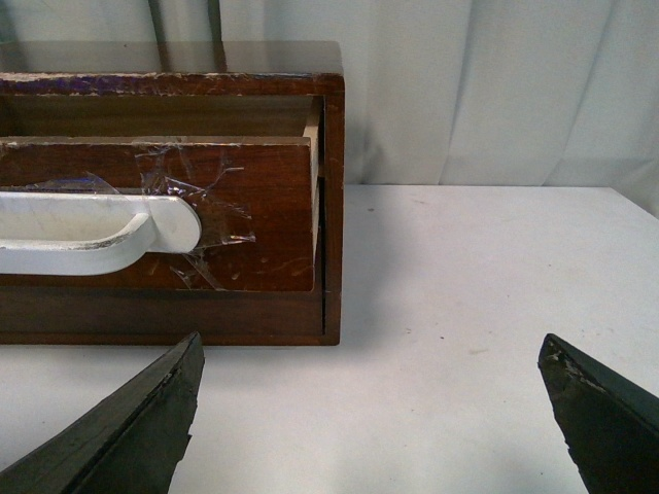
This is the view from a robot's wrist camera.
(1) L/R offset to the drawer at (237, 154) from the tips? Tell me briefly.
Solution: Roughly 48 millimetres to the left for the drawer.
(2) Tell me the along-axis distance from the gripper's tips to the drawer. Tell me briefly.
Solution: Still 96 millimetres.
